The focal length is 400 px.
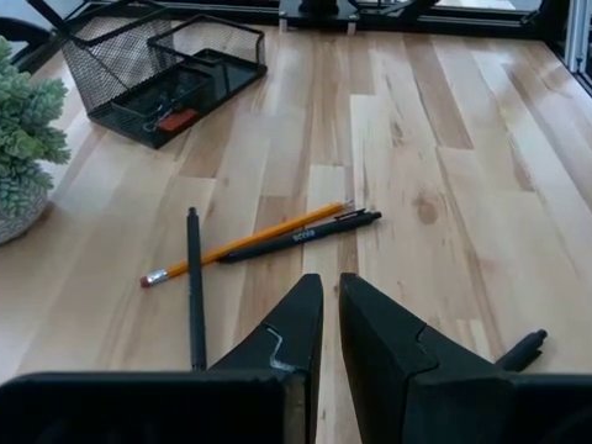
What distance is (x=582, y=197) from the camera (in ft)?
1.24

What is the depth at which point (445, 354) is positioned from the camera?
6.3cm

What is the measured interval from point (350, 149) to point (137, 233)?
0.22m

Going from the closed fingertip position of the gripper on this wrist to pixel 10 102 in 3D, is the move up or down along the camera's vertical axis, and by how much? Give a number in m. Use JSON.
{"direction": "up", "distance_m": 0.102}

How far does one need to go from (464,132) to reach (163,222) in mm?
336

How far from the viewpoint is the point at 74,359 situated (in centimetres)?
25.6

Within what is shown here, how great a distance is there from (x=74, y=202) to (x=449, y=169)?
0.35 m

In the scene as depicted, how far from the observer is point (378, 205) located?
363 millimetres

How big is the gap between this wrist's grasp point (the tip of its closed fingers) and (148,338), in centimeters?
20.1

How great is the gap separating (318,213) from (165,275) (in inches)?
5.30

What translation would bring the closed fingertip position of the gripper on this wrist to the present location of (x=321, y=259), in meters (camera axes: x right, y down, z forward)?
(0.009, 0.010, 0.208)

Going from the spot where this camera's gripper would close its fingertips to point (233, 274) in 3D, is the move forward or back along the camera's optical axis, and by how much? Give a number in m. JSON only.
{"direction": "forward", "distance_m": 0.197}

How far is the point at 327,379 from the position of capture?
0.826ft

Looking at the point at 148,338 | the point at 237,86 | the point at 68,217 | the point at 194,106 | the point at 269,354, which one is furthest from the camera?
the point at 237,86

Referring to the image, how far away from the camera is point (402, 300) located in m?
0.29

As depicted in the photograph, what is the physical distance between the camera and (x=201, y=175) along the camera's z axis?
0.38m

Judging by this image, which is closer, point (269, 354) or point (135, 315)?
point (269, 354)

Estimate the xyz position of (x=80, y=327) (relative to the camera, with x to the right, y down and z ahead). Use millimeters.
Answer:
(-147, 72, 272)

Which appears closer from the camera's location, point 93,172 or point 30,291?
point 30,291

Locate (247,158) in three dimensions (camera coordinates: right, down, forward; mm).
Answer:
(-49, -64, 403)

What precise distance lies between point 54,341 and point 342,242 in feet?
0.72

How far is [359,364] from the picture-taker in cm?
8.3

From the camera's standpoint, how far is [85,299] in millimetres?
287

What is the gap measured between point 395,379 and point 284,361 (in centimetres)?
1.8

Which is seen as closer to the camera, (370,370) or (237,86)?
(370,370)

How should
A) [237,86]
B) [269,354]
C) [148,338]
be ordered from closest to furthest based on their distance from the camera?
[269,354] < [148,338] < [237,86]

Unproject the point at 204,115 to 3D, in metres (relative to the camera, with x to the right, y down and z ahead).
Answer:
(-0.103, -0.120, 0.451)
